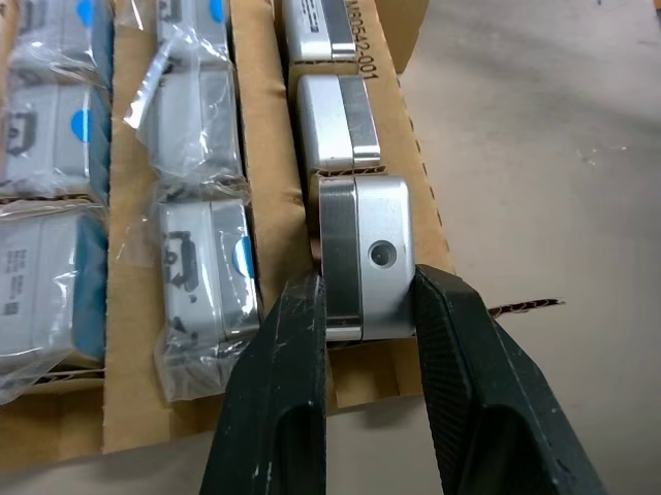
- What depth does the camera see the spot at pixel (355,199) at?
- around 99 mm
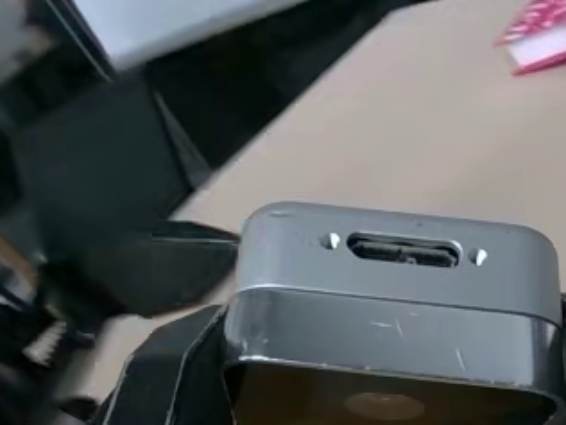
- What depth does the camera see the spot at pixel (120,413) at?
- around 68 mm
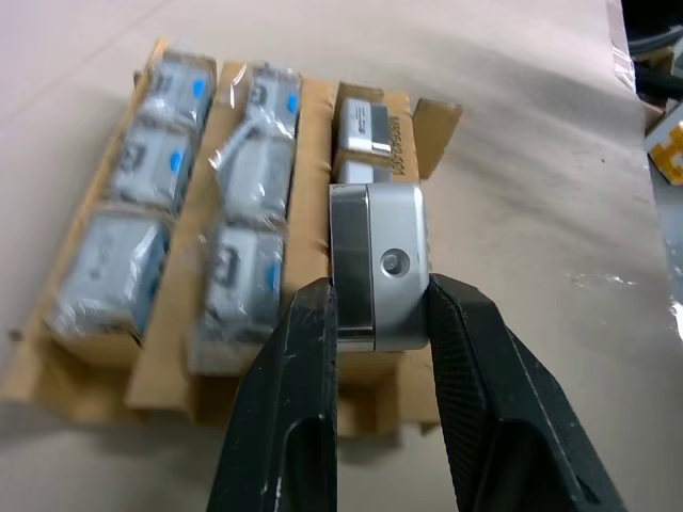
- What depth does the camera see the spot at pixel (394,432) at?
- around 157 mm
